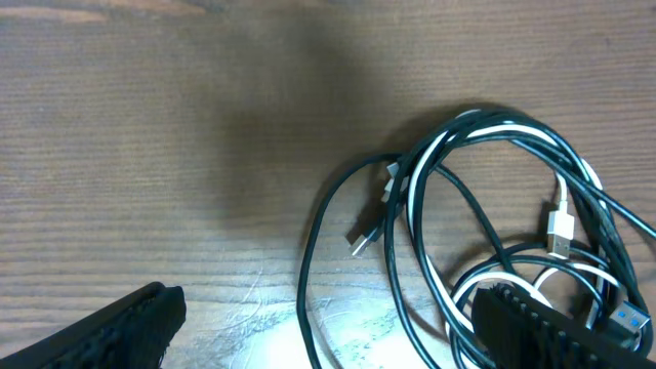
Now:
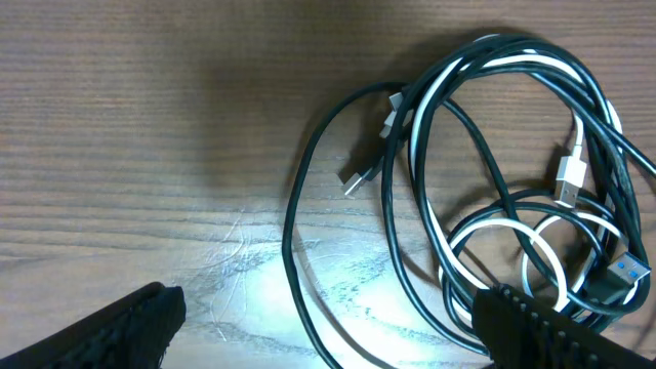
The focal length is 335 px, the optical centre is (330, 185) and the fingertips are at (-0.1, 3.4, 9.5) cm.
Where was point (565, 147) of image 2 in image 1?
[552, 202]
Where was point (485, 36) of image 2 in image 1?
[467, 111]
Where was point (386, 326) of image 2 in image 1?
out of view
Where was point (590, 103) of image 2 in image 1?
[568, 162]
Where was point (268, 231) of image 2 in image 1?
[283, 291]
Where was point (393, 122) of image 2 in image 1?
[391, 187]
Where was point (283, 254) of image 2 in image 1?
[297, 310]
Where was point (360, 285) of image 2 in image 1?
[371, 342]
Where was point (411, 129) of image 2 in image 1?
[408, 192]
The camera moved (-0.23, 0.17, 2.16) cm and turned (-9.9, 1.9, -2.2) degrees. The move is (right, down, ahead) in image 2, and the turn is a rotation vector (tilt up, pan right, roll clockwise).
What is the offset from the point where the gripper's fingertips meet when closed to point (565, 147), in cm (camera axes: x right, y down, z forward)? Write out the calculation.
Same point in image 1: (552, 202)
Lens distortion: small
Without the rotation = (552, 202) rotated by (9.9, -1.9, 2.2) degrees = (537, 152)
Shift in x = 537 − 565 = -28 px
Pixels from centre = 537 − 330 = 207 px
Depth = (focal length × move right − pixels from centre × move ahead) ÷ shift = (335 × (-0.23) − 207 × 2.16) ÷ (-28) = (-77.05 − 447.12) ÷ (-28) = -524.17 ÷ (-28) = 18.7 cm
Right of the camera ≈ 13.3 cm
Down from the camera ≈ -2.1 cm
From the fingertips = (right, down, depth) − fingertips = (13.3, -2.1, 18.7) − (-0.1, 3.4, 9.5) = (13.4, -5.5, 9.2) cm
Is that point where the fingertips would close? no
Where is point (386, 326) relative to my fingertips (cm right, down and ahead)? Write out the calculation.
Same point in image 1: out of view, so can't triangulate
Estimated depth ≈ 19.6 cm
Right of the camera = (x − centre x) × depth ÷ focal length = (386 − 330) × 19.6 ÷ 335 = 3.3 cm
Down from the camera = (y − centre y) × depth ÷ focal length = (326 − 185) × 19.6 ÷ 335 = 8.2 cm
From the fingertips = (right, down, depth) − fingertips = (3.3, 8.2, 19.6) − (-0.1, 3.4, 9.5) = (3.4, 4.8, 10.1) cm
Is that point where the fingertips would close? no
